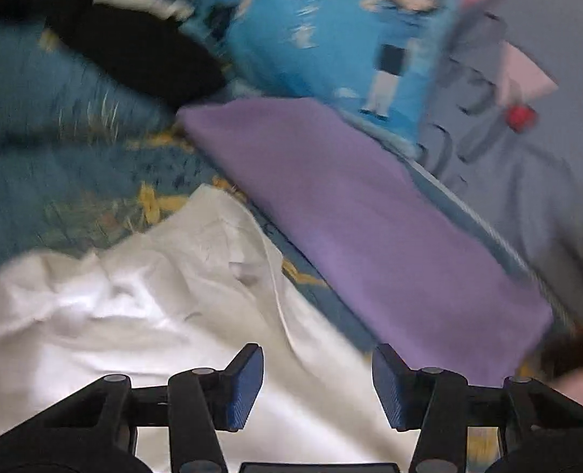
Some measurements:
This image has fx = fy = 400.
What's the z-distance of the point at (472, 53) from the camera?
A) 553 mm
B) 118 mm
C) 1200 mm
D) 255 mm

A)

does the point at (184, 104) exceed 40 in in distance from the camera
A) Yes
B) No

B)

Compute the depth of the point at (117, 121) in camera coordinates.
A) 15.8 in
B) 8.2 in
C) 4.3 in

A)

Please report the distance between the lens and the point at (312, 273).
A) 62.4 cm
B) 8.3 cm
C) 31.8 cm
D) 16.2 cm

C)

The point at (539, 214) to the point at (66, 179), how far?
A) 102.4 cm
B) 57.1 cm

B)

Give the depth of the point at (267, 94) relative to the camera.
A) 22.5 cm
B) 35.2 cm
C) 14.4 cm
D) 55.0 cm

D)

